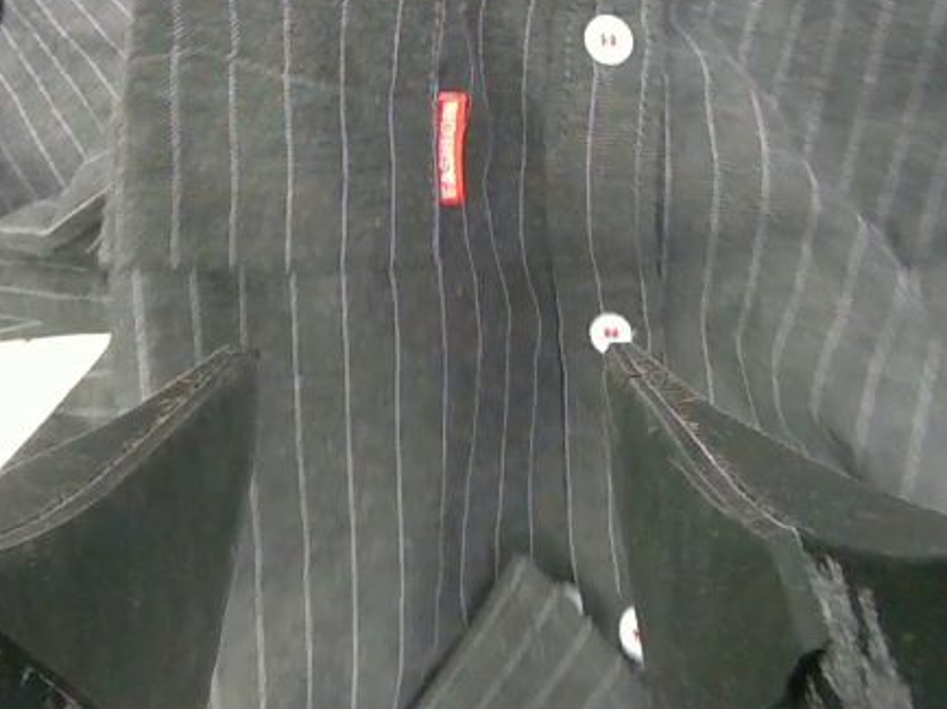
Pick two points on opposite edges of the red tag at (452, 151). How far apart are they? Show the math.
Actual size ≈ 2.7 cm
Edge pixels: (452, 92), (452, 206)
Size in pixels = 206 - 92 = 114 px
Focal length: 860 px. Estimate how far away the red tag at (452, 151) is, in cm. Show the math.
Depth = focal length × actual size / size in pixels = 860 × 2.7 / 114 = 20.4 cm
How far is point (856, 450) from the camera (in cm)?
19.9
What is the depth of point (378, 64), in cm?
18.4
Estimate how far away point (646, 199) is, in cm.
22.7
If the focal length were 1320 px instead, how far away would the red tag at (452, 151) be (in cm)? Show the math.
Depth = focal length × actual size / size in pixels = 1320 × 2.7 / 114 = 31.3 cm
